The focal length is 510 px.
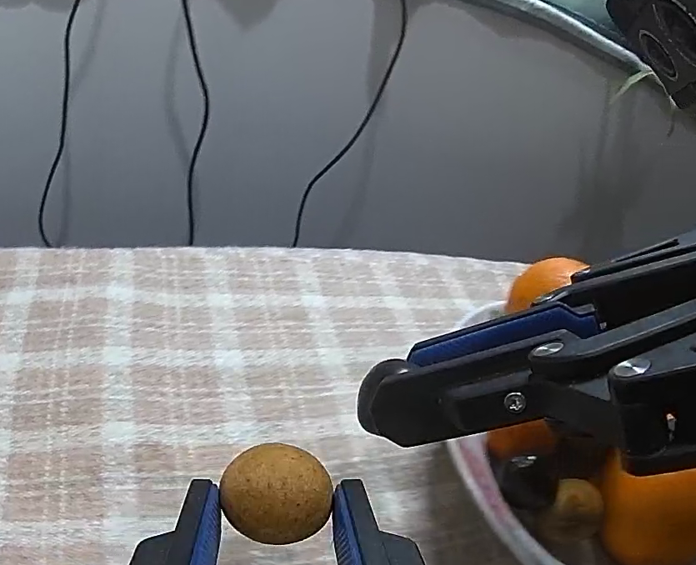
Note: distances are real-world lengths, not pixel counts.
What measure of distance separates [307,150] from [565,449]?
347 mm

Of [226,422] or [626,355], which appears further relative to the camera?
[226,422]

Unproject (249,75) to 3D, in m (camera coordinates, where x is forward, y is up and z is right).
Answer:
(0.393, 0.172, -0.075)

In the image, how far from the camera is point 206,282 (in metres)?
0.251

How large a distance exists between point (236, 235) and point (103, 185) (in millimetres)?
138

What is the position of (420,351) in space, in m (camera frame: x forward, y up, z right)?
(0.147, -0.020, 0.021)

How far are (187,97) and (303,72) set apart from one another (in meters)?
0.098

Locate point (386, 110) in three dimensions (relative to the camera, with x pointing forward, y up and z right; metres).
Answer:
(0.457, 0.160, 0.038)

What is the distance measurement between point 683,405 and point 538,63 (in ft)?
1.610

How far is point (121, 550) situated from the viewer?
13.5 cm

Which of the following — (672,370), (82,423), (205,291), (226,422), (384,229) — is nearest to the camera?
(672,370)

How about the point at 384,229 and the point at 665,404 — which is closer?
the point at 665,404

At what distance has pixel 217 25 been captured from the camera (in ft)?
1.169

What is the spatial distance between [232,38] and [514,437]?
13.57 inches

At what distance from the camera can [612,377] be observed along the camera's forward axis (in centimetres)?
7.6

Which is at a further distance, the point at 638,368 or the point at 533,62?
the point at 533,62

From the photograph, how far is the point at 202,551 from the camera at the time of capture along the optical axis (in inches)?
3.40

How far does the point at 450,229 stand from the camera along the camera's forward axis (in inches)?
22.79

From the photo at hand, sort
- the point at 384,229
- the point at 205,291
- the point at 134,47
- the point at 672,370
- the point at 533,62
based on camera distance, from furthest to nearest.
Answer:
the point at 384,229
the point at 533,62
the point at 134,47
the point at 205,291
the point at 672,370

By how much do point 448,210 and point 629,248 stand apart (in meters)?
0.373

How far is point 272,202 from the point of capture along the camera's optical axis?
482 millimetres

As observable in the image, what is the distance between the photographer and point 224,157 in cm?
43.5

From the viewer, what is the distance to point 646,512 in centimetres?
16.2
